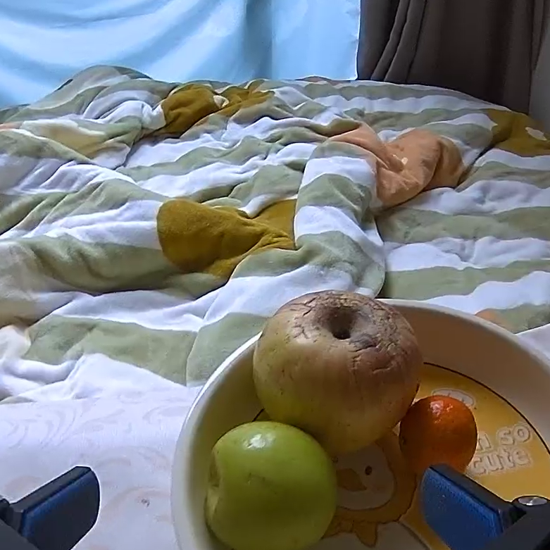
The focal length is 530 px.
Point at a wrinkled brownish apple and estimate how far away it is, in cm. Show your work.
Pixel: (337, 370)
Edges: (266, 325), (408, 408)
Apparent size = √((408 − 266)² + (408 − 325)²) = 164 px
Actual size ≈ 6.7 cm
Depth = focal length × actual size ÷ apparent size = 530 × 6.7 ÷ 164 = 21.7 cm
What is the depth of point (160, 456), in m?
0.245
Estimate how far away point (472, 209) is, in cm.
72.6
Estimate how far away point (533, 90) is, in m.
1.067
